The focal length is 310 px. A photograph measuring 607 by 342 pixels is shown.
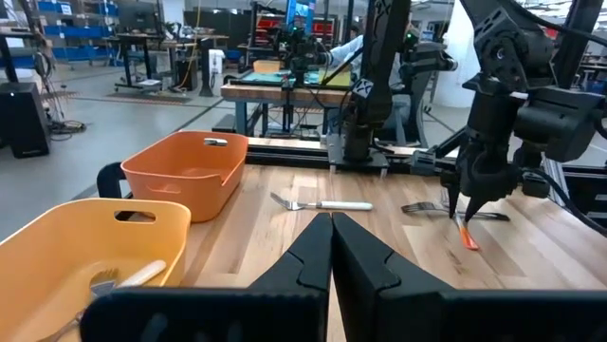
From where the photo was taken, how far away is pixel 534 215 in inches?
20.85

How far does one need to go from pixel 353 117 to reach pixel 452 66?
1.135 metres

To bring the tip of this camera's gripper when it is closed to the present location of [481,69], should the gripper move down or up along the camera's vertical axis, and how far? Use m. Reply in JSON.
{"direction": "up", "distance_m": 0.153}

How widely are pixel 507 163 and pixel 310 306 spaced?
1.548 feet

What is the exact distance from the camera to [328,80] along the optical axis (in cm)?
172.7

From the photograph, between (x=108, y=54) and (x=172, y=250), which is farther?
(x=108, y=54)

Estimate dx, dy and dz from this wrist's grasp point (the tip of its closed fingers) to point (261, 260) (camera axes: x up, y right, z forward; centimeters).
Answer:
(-9.0, -6.6, 27.6)

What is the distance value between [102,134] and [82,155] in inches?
23.72

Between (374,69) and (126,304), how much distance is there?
1.929 ft

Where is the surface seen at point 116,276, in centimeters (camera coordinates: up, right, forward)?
(-11.3, -20.8, 33.4)

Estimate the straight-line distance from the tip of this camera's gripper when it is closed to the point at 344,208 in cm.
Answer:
40.9

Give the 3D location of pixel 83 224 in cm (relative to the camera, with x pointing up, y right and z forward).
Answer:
(-5.6, -24.6, 33.8)

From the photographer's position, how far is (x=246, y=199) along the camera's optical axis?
1.727ft

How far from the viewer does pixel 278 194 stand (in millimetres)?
548

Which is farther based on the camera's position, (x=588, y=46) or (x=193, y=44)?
(x=193, y=44)

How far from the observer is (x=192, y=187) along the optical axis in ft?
1.346

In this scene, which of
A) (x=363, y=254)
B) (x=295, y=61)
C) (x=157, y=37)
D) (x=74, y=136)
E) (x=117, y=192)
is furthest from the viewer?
(x=157, y=37)

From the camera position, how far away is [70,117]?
3.661m

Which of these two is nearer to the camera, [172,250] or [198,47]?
[172,250]

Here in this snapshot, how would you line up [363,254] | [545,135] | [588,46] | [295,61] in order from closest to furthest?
1. [363,254]
2. [545,135]
3. [588,46]
4. [295,61]

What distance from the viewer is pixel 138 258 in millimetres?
357

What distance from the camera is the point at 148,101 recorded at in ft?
15.148

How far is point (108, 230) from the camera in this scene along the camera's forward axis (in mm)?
346

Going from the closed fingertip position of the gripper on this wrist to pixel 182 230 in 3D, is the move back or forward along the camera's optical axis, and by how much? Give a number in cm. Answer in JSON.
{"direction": "forward", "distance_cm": 22.0}

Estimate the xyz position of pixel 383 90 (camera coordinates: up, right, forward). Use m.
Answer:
(0.158, 0.148, 0.583)

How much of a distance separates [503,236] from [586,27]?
40.8cm

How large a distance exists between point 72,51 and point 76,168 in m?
3.595
